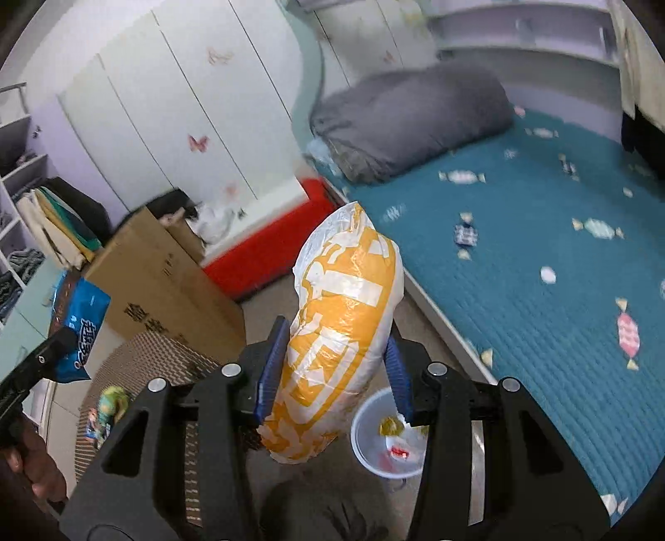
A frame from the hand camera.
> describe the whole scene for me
It's a bedroom with a teal candy-print bed on the right and shelves of folded clothes on the left. In front, black gripper jaws hold an orange-and-white bag near a white bin with some wrappers in it. A hand is visible at the left edge, and a blue packet is near another black jaw there.
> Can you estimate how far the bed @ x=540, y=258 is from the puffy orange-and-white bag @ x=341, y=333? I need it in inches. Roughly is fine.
23 inches
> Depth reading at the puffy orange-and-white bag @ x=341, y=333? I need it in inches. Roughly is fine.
4 inches
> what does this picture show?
A gripper holding a puffed-up orange-and-white plastic bag in a bedroom, above a small white bin on the floor.
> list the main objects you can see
An orange-and-white plastic bag, black gripper jaws, a bed with a grey pillow, a cardboard box, a white bin, a blue snack packet, a woven stool or basket, and shelves with clothes.
